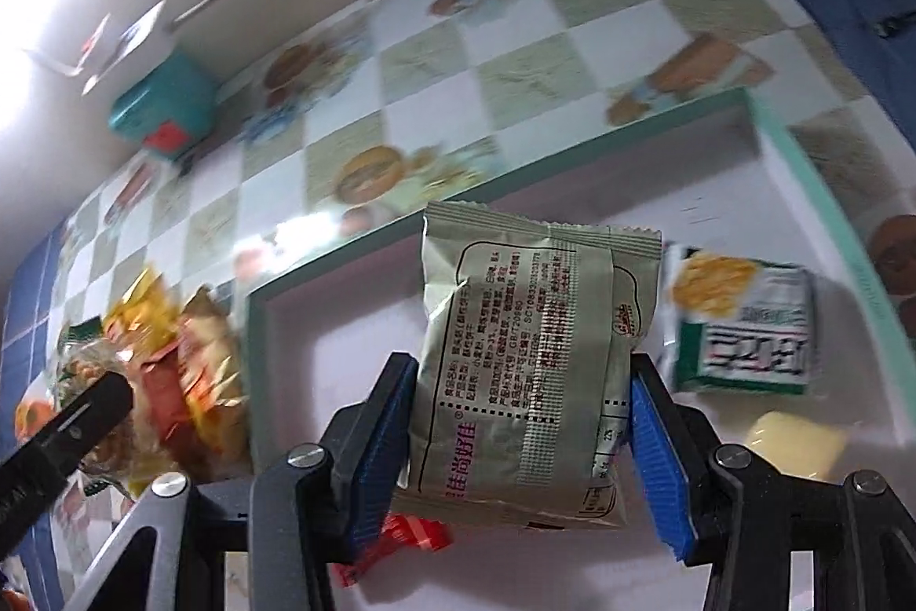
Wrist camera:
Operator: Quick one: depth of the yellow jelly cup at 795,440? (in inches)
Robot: It's 5.7 inches away.
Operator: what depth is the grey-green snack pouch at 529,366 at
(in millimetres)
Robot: Around 107 millimetres.
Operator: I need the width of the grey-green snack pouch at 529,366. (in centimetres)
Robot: Around 4.9 centimetres across.
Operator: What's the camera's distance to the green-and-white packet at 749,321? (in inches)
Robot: About 6.7 inches from the camera.
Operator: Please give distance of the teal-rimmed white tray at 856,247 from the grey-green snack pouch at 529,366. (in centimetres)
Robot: Just about 15.4 centimetres.
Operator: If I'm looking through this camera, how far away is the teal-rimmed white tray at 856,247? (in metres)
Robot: 0.165 metres or so.
